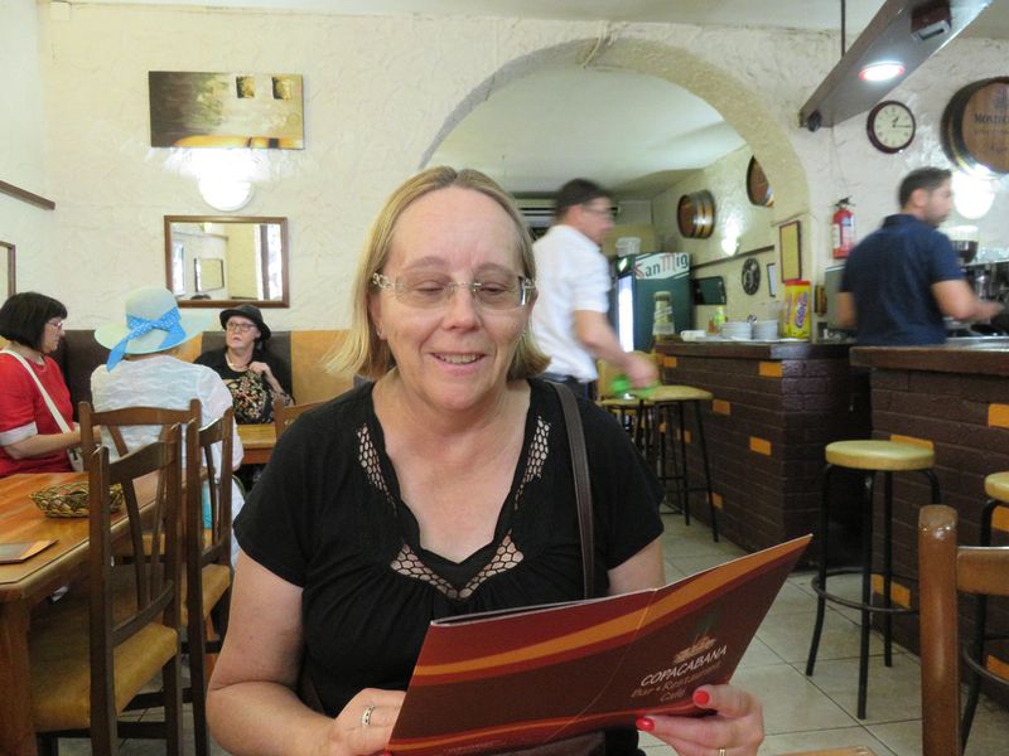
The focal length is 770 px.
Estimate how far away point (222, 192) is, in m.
5.020
